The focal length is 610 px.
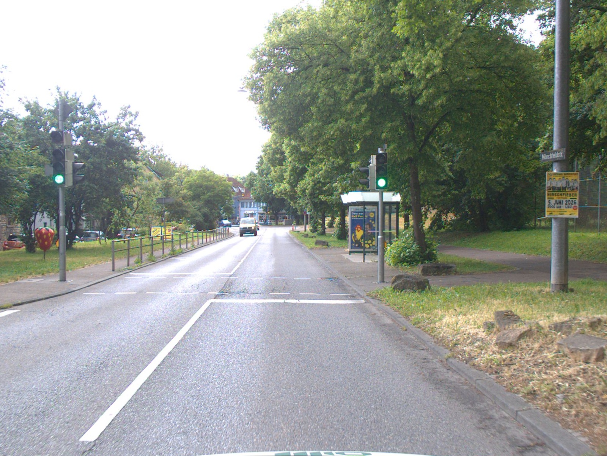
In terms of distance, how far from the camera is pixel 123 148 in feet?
95.4

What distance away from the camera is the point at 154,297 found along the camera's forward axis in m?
13.3

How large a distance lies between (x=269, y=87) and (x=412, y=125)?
5569 mm

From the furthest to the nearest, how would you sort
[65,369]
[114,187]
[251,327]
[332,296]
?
[114,187], [332,296], [251,327], [65,369]

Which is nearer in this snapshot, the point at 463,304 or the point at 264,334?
the point at 264,334

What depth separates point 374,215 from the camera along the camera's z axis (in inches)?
1141

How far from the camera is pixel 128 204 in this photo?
103 ft

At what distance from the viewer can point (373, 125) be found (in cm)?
2021

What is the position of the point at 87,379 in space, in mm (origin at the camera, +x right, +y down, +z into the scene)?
(-2223, 1479, 6265)

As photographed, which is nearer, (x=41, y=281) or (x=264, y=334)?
(x=264, y=334)

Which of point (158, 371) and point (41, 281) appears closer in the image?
point (158, 371)

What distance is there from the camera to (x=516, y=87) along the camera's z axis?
21.0 m

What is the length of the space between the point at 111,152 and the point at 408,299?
20.8m

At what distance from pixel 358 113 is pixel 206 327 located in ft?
34.0

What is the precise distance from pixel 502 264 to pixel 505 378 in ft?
50.8

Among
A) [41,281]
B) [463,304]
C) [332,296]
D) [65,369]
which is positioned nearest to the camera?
[65,369]

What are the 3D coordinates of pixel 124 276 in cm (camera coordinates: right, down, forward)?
(-546, 140, 1857)

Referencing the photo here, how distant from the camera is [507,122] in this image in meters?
24.1

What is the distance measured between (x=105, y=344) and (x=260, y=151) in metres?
51.4

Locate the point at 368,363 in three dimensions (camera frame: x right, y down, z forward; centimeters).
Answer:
(74, 146, 696)

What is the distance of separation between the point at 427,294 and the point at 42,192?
18.9m

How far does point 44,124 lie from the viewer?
27.0m

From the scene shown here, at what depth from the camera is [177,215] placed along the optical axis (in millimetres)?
48517
